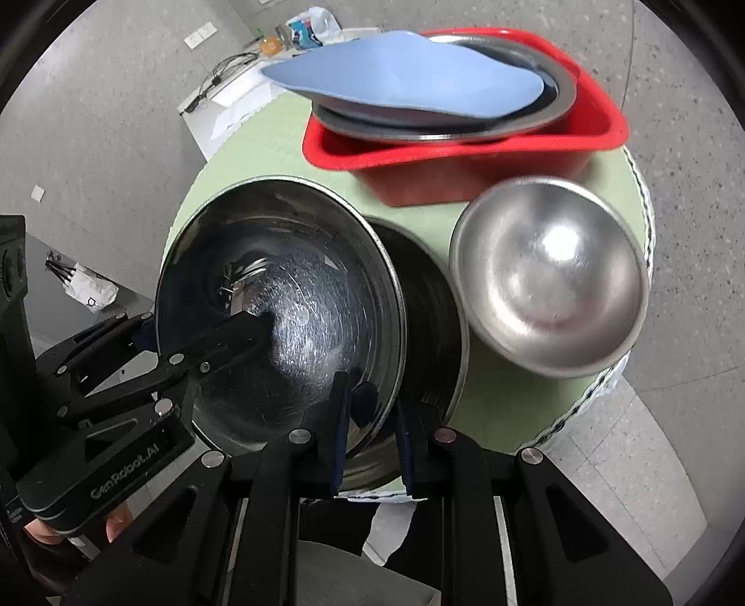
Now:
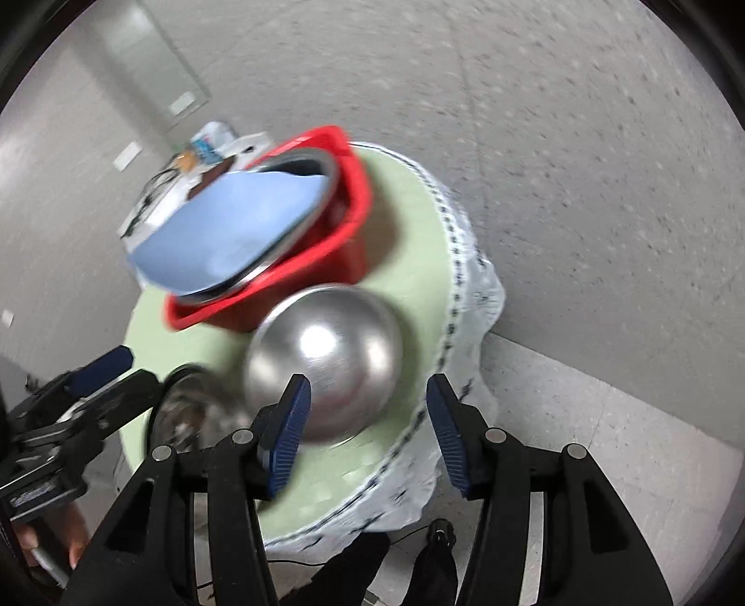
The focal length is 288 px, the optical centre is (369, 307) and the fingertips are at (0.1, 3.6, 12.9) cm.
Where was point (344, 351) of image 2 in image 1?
[584, 269]
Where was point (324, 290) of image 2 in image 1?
[574, 191]
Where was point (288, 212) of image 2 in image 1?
[505, 97]
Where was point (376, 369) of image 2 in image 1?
[612, 305]
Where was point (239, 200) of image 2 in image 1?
[422, 59]
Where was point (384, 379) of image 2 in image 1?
[616, 320]
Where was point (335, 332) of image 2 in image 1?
[585, 246]
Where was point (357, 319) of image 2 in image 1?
[609, 241]
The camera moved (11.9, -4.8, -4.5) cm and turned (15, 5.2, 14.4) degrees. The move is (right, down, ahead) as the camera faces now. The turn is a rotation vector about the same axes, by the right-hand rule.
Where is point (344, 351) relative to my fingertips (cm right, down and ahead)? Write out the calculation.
In image 1: (584, 269)
Lens distortion: too large to triangulate
Depth by eye ≈ 19.2 cm
Right of the camera = (x − centre x) × depth / focal length = (344 − 369) × 19.2 / 288 = -1.7 cm
Down from the camera = (y − centre y) × depth / focal length = (351 − 307) × 19.2 / 288 = 2.9 cm
From the fingertips = (right, down, depth) − fingertips = (-1.7, 2.9, 19.2) − (0.1, 3.6, 12.9) = (-1.8, -0.7, 6.3) cm
Between the fingers? no
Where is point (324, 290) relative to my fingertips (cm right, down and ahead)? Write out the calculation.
In image 1: (574, 191)
Lens distortion: too large to triangulate
Depth by eye ≈ 19.9 cm
Right of the camera = (x − centre x) × depth / focal length = (324 − 369) × 19.9 / 288 = -3.1 cm
Down from the camera = (y − centre y) × depth / focal length = (290 − 307) × 19.9 / 288 = -1.2 cm
From the fingertips = (right, down, depth) − fingertips = (-3.1, -1.2, 19.9) − (0.1, 3.6, 12.9) = (-3.2, -4.8, 7.0) cm
Between the fingers? no
